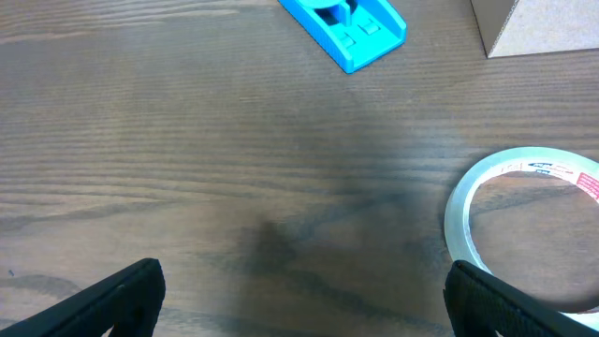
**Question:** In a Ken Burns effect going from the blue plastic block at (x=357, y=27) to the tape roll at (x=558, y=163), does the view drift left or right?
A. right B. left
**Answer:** A

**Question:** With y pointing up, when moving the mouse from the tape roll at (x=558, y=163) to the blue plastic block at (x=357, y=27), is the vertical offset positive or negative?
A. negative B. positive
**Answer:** B

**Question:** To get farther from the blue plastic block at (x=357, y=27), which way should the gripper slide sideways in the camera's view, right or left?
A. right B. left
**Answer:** B

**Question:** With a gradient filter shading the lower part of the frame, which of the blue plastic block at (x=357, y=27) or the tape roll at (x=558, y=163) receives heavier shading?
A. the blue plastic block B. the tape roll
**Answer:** B

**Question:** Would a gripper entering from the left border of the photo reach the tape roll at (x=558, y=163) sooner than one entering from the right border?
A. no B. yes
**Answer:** A

